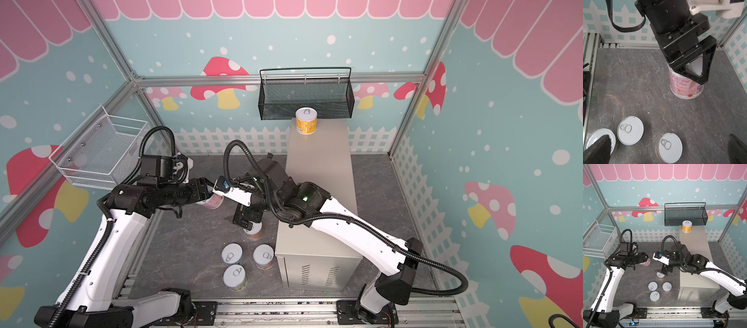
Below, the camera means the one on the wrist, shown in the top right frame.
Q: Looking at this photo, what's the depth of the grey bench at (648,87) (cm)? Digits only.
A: 50.5
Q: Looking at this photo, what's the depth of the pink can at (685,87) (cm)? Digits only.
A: 21.7
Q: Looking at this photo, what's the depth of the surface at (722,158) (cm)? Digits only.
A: 43.8
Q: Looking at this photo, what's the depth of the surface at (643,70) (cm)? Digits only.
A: 53.9
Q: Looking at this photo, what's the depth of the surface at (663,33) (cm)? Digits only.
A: 16.0
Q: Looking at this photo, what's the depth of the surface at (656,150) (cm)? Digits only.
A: 39.9
